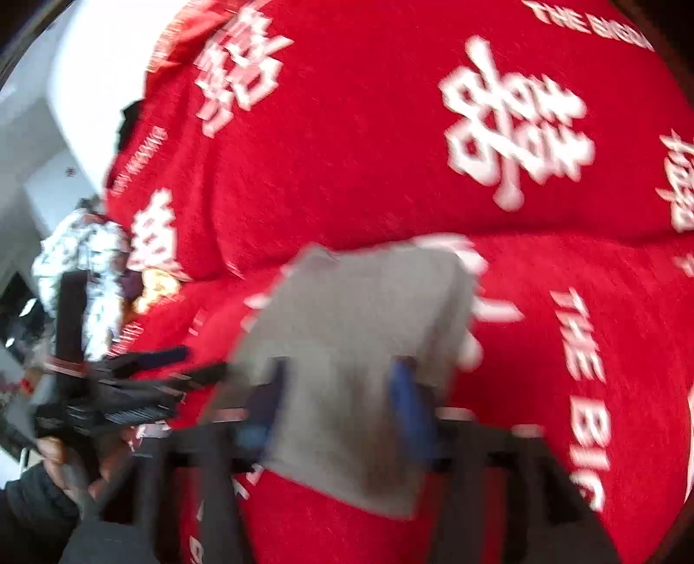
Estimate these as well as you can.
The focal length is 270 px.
[request] The surface at (172, 194) is it farther from camera than the surface at (310, 498)?
[reply] yep
[request] The surface at (414, 195) is it farther from camera than the surface at (351, 518)?
[reply] yep
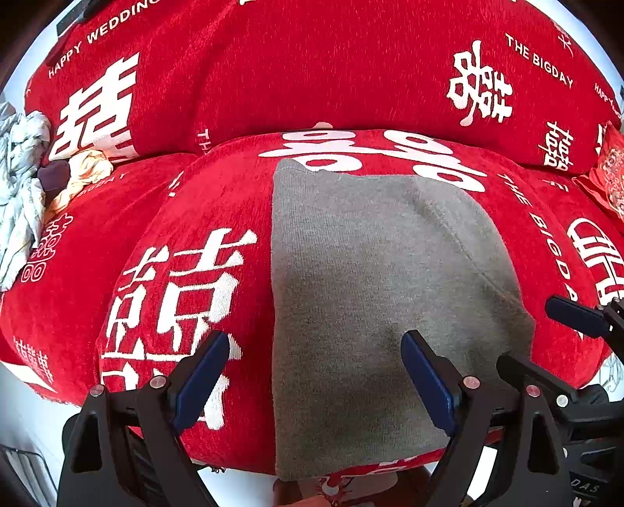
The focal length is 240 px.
[request] The surface at (284, 249) is it farther from camera than the surface at (376, 422)?
[reply] yep
[request] The surface at (348, 403) is it farther from camera than the surface at (497, 298)?
[reply] nope
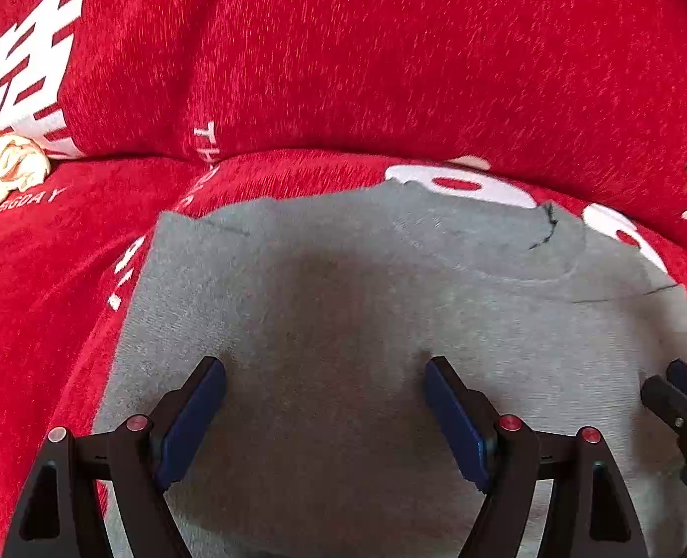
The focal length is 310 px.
[request] The surface at (490, 249) is it farther from camera than the surface at (465, 184)?
[reply] nope
[request] The surface at (540, 130) is it farther from camera than the surface at (499, 162)?
[reply] nope
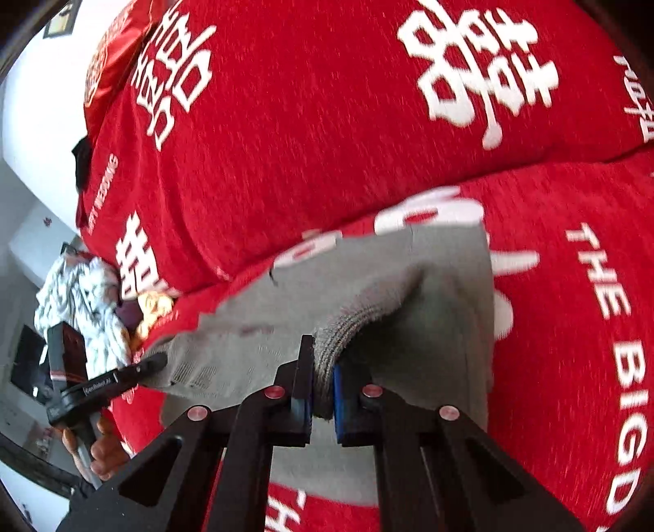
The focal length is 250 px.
[request] The surface at (253, 240) is it farther from camera than the surface at (325, 158)?
[reply] yep
[request] The surface at (402, 344) is it farther from camera than the surface at (500, 242)?
[reply] nope
